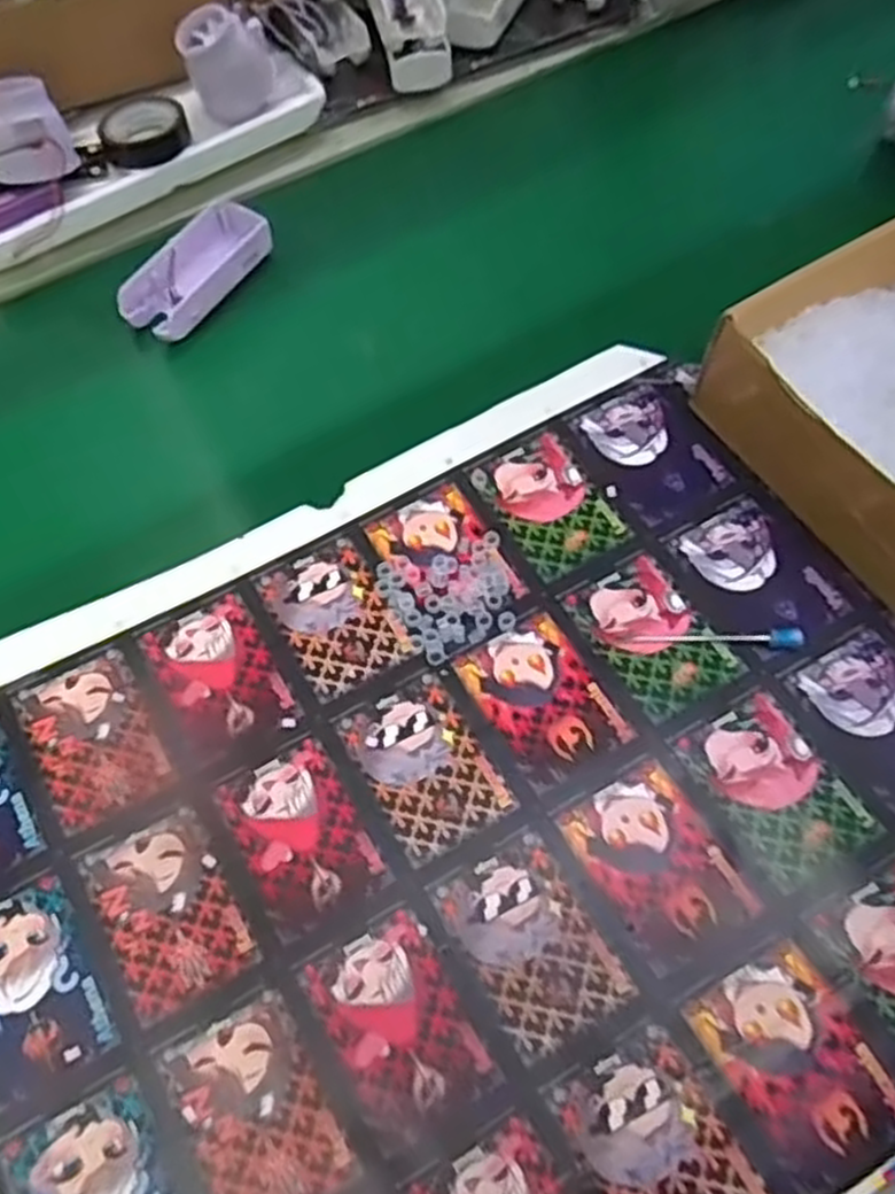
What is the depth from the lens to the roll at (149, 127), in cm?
62.5
